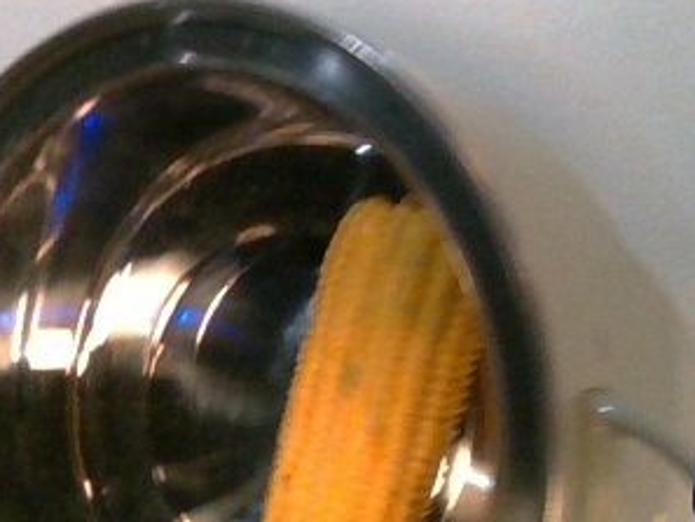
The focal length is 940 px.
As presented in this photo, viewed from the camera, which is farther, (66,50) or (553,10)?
(553,10)

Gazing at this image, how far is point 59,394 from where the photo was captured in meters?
0.35

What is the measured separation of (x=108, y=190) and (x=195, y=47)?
9.4 centimetres

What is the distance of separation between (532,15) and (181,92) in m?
0.14

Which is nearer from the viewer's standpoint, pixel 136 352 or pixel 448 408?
pixel 448 408

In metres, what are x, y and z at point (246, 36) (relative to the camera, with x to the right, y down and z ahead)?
(-0.028, -0.062, 0.255)

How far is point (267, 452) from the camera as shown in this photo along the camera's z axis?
1.169 ft

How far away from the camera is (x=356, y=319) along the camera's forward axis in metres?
0.28

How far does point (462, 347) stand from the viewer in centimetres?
28.0

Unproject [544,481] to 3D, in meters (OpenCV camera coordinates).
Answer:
(0.043, 0.049, 0.215)

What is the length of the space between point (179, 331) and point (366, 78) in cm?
16.5

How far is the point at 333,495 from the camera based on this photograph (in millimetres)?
286

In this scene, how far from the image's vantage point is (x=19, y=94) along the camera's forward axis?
0.29 metres

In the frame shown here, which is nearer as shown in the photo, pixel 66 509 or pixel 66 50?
pixel 66 50

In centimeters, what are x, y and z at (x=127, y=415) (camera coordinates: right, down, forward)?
(-8.8, 6.2, 36.7)

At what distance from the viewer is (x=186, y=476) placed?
0.36 metres

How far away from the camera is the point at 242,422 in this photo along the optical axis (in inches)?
14.23

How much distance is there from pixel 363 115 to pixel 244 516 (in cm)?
18.2

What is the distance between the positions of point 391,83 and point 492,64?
13.5cm

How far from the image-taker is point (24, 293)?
1.111ft

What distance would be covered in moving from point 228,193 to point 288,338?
6.0 cm
